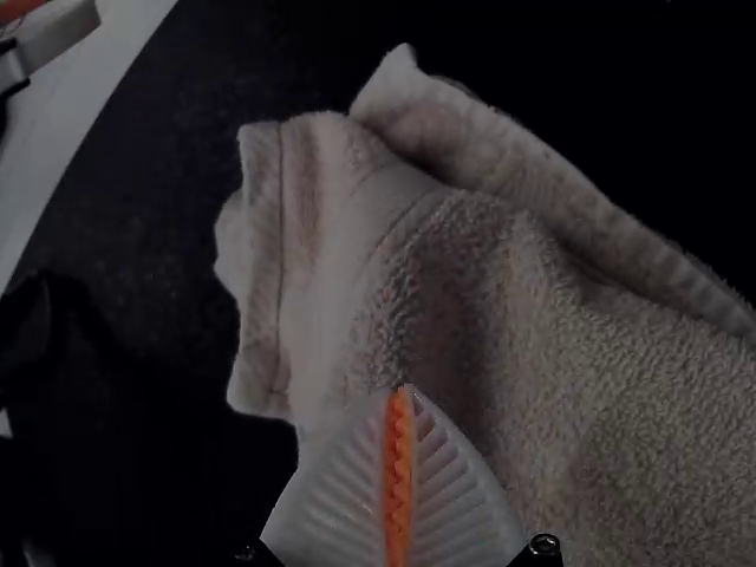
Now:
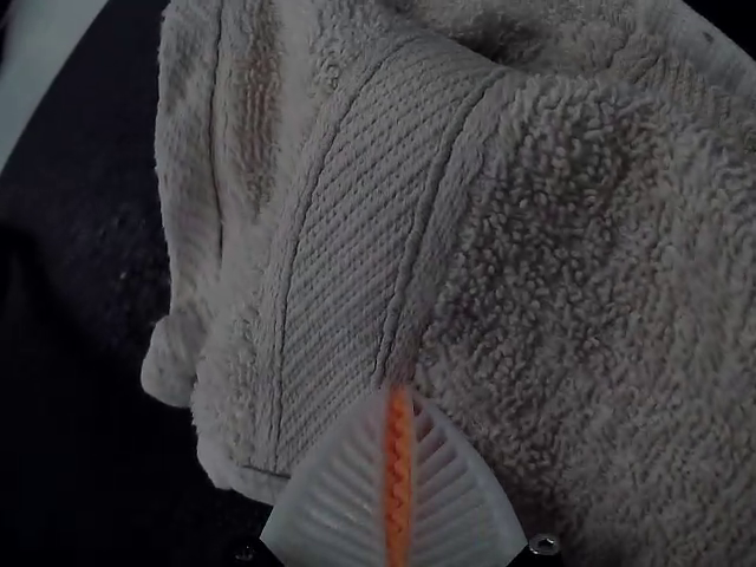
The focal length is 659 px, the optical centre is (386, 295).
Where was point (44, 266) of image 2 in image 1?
[94, 306]
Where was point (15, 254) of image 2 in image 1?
[63, 297]
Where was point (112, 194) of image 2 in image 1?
[155, 248]
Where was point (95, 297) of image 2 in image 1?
[148, 327]
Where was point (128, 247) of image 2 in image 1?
[174, 289]
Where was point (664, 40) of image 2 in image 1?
[522, 158]
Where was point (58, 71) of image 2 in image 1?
[80, 138]
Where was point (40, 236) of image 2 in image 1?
[87, 282]
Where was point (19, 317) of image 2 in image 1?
[73, 348]
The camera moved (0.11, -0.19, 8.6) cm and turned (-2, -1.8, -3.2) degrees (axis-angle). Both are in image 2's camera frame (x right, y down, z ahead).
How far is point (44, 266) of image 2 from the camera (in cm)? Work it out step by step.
Match in image 1: (94, 306)
Lens distortion: too large to triangulate
Depth ≈ 26.7 cm
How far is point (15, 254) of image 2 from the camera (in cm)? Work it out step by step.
Match in image 1: (63, 297)
Lens distortion: too large to triangulate
Depth ≈ 29.4 cm
